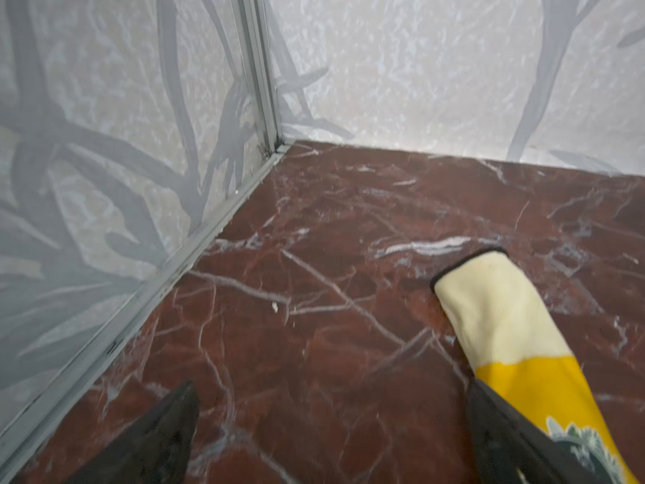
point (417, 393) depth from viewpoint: 17.5 cm
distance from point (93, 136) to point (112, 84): 4.9 cm
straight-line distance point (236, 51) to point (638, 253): 51.7 cm
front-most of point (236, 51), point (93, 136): point (93, 136)
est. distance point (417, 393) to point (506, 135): 37.5 cm
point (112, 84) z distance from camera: 25.6 cm
